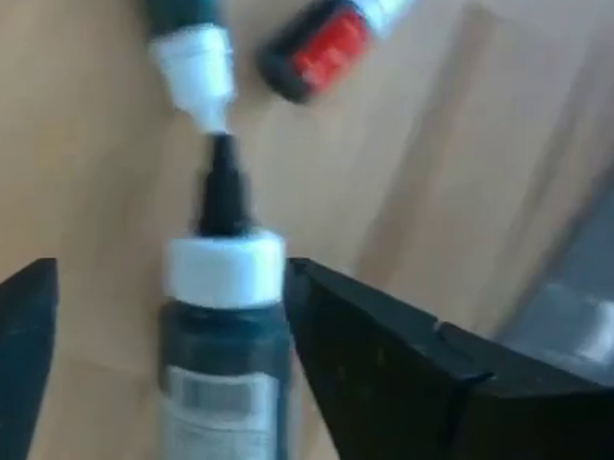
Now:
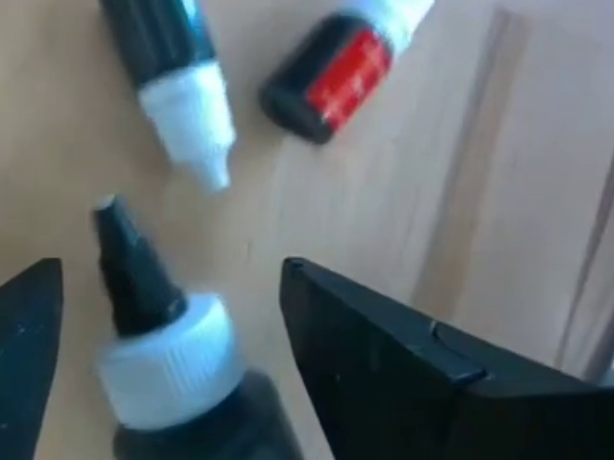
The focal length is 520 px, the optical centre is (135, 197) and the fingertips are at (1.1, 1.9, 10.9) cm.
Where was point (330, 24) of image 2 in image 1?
[322, 2]
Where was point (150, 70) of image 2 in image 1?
[163, 29]
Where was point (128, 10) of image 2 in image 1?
out of view
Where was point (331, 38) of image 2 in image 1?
[321, 14]
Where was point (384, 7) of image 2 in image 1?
out of view
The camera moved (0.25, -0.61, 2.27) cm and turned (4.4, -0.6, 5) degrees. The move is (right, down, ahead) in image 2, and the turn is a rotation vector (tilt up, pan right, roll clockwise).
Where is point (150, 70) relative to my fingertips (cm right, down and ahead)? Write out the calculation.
In image 1: (163, 29)
Lens distortion: small
Without the rotation = (163, 29) rotated by (-4.4, 0.6, -5) degrees = (155, 70)
Shift in x = 155 - 150 = 5 px, too small to triangulate
Depth by eye ~ 10.2 cm
Right of the camera = (x - centre x) * depth / focal length = (150 - 135) * 10.2 / 520 = 0.3 cm
Down from the camera = (y - centre y) * depth / focal length = (70 - 197) * 10.2 / 520 = -2.5 cm
From the fingertips = (right, down, depth) - fingertips = (0.3, -2.5, 10.2) - (1.1, 1.9, 10.9) = (-0.8, -4.4, -0.7) cm
Between the fingers? no
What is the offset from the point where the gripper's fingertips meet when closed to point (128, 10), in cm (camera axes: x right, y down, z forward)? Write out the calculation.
In image 1: out of view, so can't triangulate
Depth by eye ~ 10.1 cm
Right of the camera = (x - centre x) * depth / focal length = (128 - 135) * 10.1 / 520 = -0.1 cm
Down from the camera = (y - centre y) * depth / focal length = (10 - 197) * 10.1 / 520 = -3.6 cm
From the fingertips = (right, down, depth) - fingertips = (-0.1, -3.6, 10.1) - (1.1, 1.9, 10.9) = (-1.2, -5.5, -0.8) cm
Between the fingers? no
